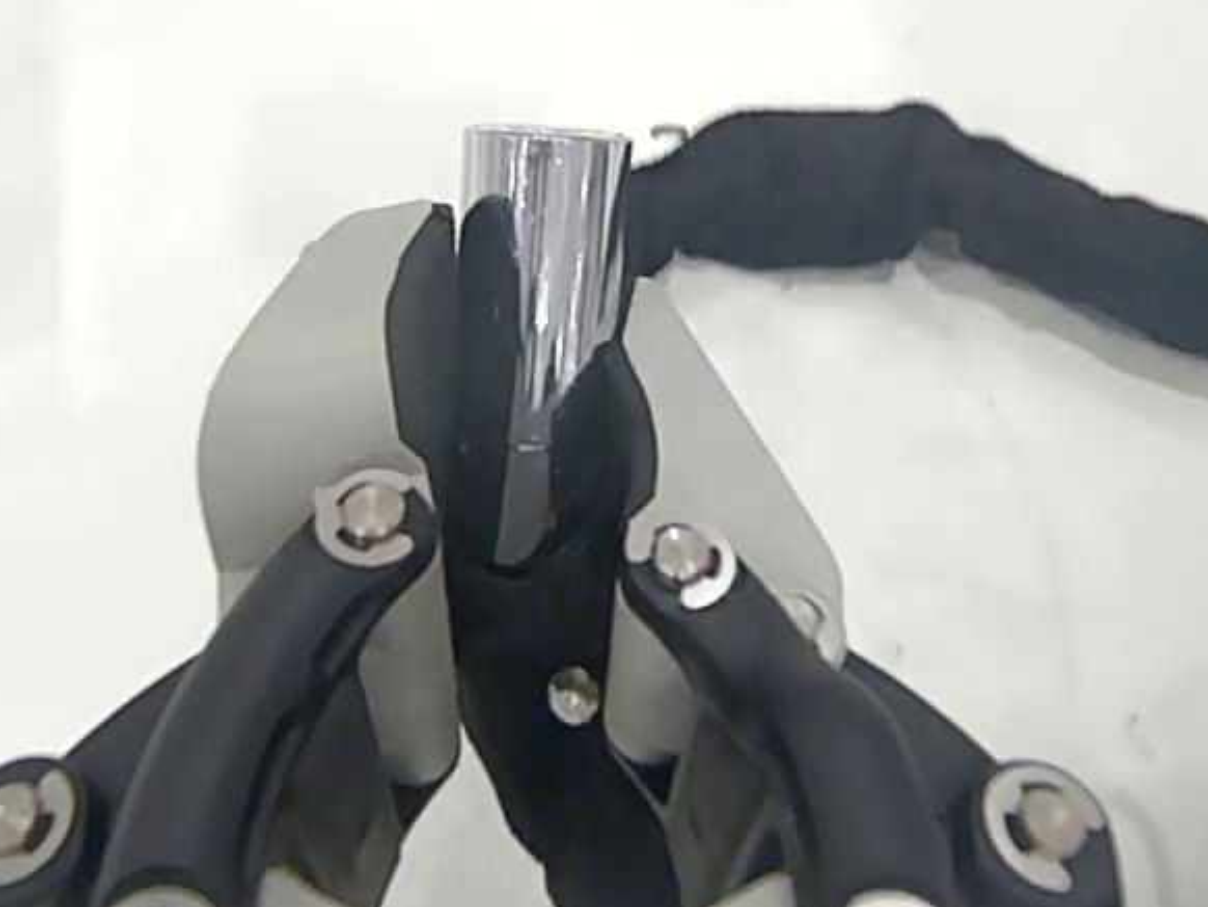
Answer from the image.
grip width for the shiny tube seen at x=538, y=196: 16 mm
the shiny tube seen at x=538, y=196 length: 48 mm
lens-to-shiny tube seen at x=538, y=196 distance: 112 mm
